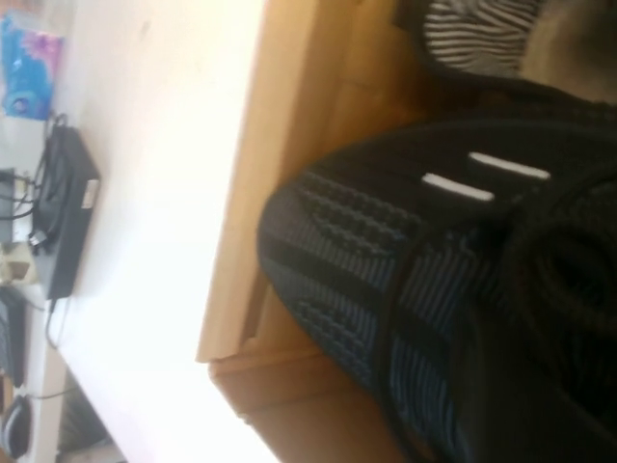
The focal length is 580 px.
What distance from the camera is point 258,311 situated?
0.25 meters

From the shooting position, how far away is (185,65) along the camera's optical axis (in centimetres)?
55.2

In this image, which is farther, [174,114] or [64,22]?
[64,22]

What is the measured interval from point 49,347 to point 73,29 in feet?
1.55

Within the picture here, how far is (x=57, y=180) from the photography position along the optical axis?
75.7 cm

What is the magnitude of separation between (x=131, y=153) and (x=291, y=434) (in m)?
0.50

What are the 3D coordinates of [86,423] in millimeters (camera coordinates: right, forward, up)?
(-375, 1027, -326)

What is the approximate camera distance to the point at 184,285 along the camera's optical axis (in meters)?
0.54

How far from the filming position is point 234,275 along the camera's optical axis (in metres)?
0.24

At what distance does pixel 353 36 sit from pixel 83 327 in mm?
640

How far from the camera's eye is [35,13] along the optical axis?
97.1 centimetres

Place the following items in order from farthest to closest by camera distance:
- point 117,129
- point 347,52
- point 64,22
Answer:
point 64,22
point 117,129
point 347,52

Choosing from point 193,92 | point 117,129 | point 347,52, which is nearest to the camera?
point 347,52

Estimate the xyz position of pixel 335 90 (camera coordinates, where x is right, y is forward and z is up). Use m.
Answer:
(0.014, 0.237, 0.061)

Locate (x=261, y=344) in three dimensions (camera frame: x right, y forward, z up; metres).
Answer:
(-0.017, 0.255, -0.047)

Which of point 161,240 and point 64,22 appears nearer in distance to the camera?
point 161,240

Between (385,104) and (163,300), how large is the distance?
1.275 feet

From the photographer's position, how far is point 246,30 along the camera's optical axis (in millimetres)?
470

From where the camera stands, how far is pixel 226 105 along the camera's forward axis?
493 millimetres

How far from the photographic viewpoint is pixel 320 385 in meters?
0.24

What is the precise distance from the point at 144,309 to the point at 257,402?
1.352 ft

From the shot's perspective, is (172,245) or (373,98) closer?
(373,98)
